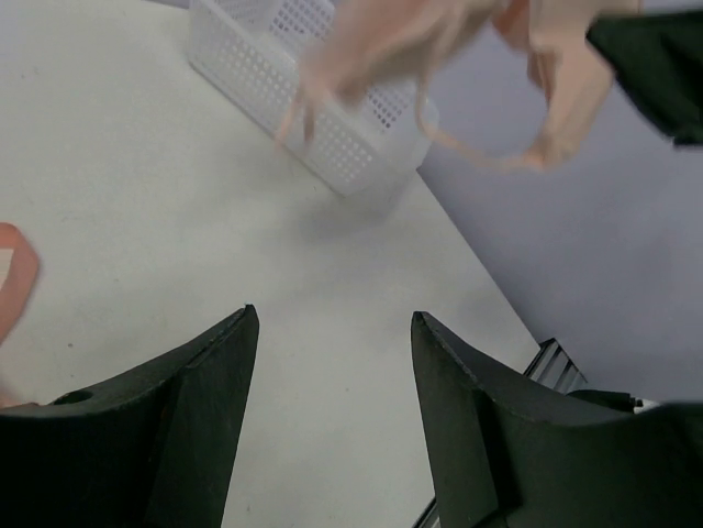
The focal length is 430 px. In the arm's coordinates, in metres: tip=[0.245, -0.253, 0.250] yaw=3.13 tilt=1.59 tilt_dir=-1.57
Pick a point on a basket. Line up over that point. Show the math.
Basket: at (328, 120)
Spot straight below the gripper: (145, 470)
Gap right in the image: about 0.066 m
Gap up in the image: about 0.376 m
Image right, in the arm's axes = (cos(yaw), sin(yaw)) = (cos(3.13), sin(3.13)) = (-1.000, 0.012)
Image up, in the arm's axes = (-sin(yaw), cos(yaw)) = (-0.012, -1.000)
Move = gap right * image right + gap up * image up = 0.066 * (-1.000, 0.012) + 0.376 * (-0.012, -1.000) = (-0.071, -0.375) m
Target = tip + move = (0.245, -0.253) + (-0.071, -0.375) = (0.174, -0.628) m
Distance to move = sqrt((-0.071)^2 + (-0.375)^2) = 0.382 m
Lined up before the move (within 0.02 m)? 0.382 >= 0.02, so no
